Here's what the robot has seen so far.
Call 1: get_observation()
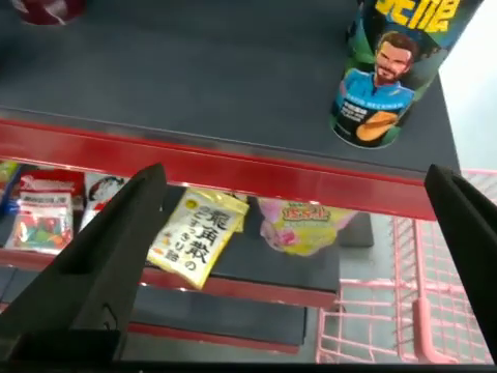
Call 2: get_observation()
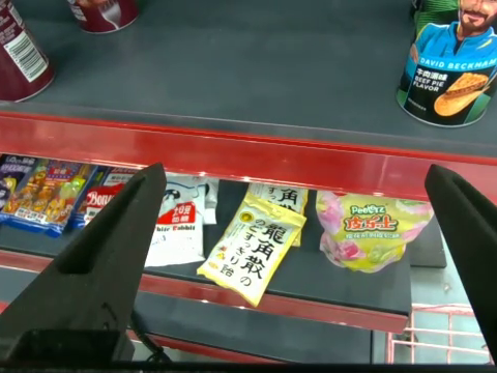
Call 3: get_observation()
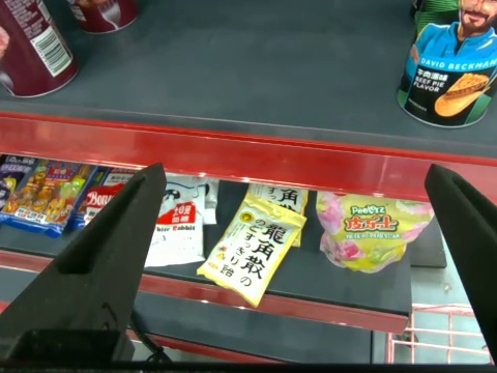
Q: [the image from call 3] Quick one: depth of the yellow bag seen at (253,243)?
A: approximately 66.0 cm
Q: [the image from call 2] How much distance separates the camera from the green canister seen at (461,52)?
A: approximately 19.6 cm
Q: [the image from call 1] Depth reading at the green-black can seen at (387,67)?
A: approximately 22.5 cm
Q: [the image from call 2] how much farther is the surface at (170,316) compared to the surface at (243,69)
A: approximately 72.6 cm
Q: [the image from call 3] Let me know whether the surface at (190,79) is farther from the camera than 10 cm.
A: yep
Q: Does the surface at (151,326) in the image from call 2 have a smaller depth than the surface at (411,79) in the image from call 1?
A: nope
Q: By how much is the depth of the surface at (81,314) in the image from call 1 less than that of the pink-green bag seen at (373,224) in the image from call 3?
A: 45.2 cm
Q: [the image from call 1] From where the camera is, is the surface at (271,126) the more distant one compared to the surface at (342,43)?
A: nope
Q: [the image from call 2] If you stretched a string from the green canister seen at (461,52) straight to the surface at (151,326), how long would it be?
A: approximately 104.6 cm
